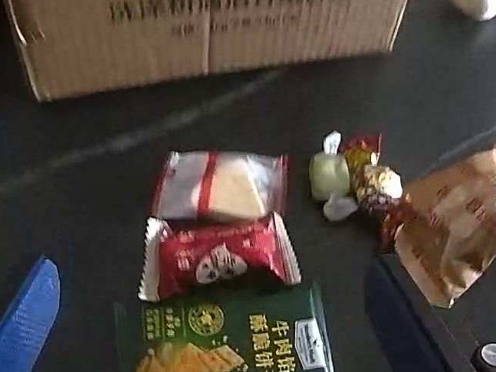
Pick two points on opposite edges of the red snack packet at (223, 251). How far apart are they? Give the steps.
Physical span ~ 6.3 cm
Endpoints: (145, 261), (291, 243)
Span in pixels = sqrt((291 - 145)**2 + (261 - 243)**2) = 147 px
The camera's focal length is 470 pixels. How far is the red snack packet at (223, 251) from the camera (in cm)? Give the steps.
Distance from the camera = focal length * physical span / span in pixels = 470 * 6.3 / 147 = 20.1 cm
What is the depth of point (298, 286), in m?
0.187
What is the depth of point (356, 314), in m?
0.189
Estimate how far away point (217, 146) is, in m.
0.249
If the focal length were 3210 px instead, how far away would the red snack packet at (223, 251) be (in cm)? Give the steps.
Distance from the camera = focal length * physical span / span in pixels = 3210 * 6.3 / 147 = 137.6 cm
